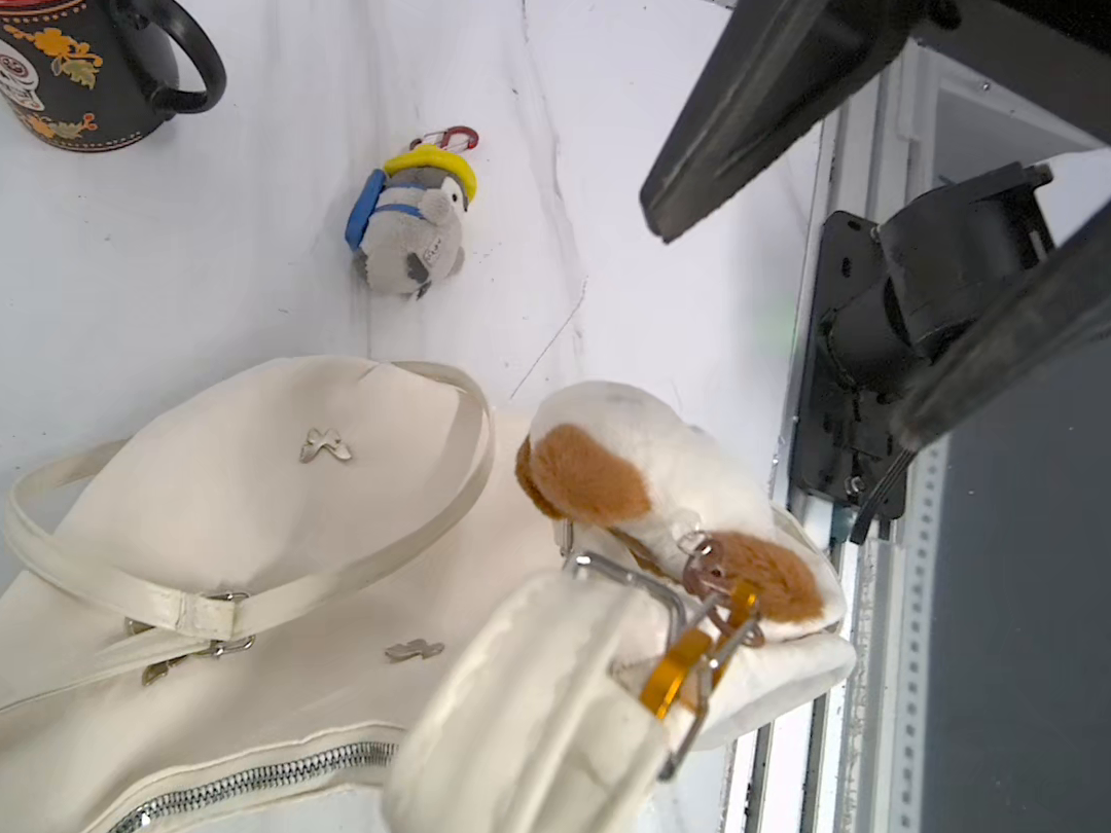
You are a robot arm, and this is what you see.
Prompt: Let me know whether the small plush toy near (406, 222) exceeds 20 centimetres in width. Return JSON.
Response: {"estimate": false}

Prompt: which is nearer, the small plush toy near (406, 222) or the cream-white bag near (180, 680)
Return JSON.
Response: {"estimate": "cream-white bag"}

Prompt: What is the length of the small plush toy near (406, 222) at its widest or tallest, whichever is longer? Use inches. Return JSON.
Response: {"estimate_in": 4}

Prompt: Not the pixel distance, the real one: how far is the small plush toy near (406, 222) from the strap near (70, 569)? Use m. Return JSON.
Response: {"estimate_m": 0.22}

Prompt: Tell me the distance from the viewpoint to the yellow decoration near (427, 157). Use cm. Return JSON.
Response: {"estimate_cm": 40}

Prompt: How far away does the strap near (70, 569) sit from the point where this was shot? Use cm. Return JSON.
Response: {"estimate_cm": 27}

